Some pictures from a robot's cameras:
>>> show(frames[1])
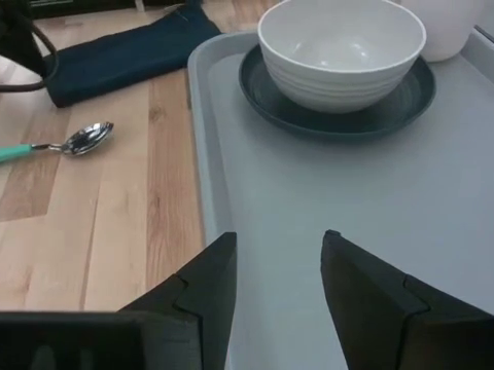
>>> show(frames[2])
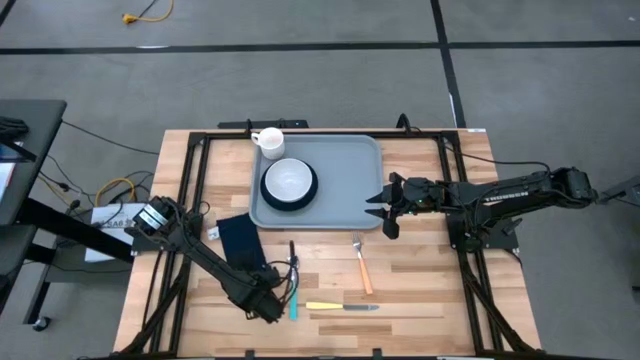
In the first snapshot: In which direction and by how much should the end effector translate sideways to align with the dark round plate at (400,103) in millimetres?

146 mm right

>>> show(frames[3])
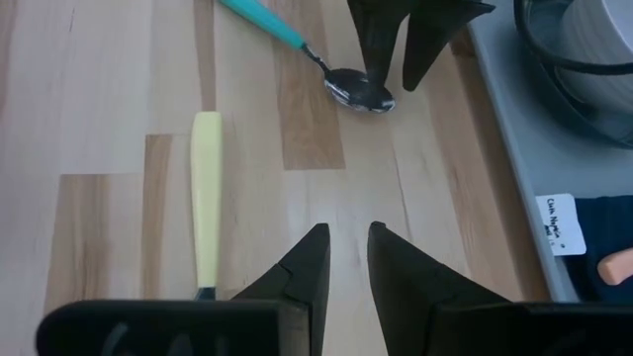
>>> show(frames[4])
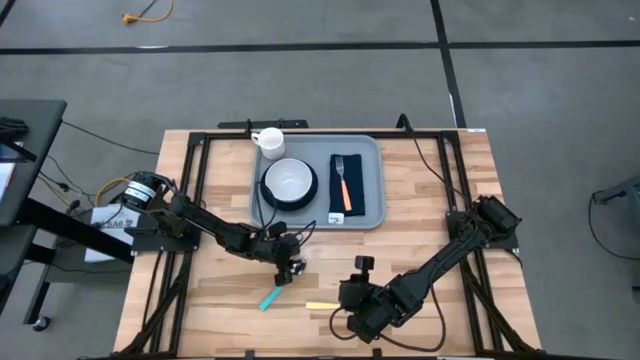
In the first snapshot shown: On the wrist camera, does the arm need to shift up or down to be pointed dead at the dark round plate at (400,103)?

Up

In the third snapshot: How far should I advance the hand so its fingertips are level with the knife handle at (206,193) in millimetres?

84 mm

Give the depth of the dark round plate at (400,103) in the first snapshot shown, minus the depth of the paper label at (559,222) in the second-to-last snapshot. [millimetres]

79 mm

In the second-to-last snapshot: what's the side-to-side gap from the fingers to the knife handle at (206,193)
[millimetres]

79 mm left

